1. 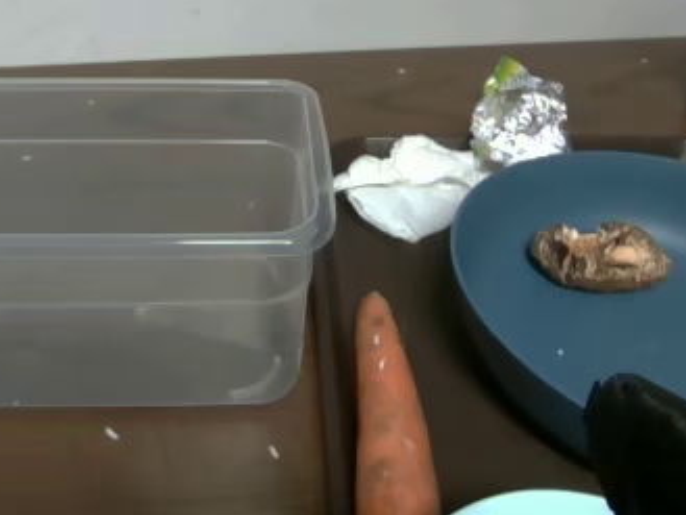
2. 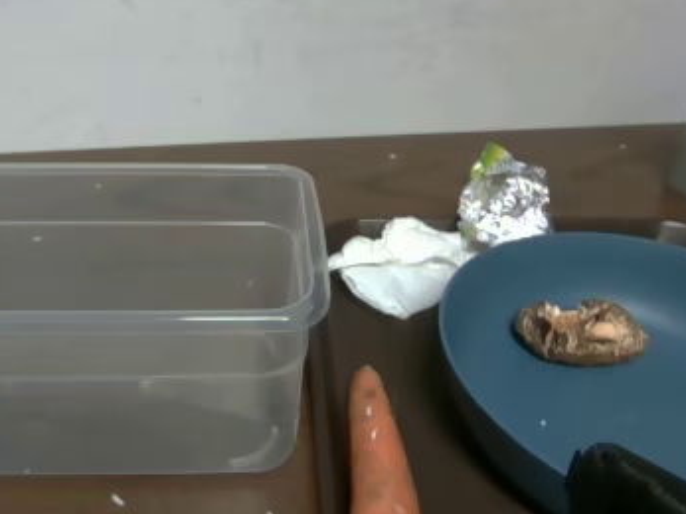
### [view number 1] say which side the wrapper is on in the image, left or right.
Right

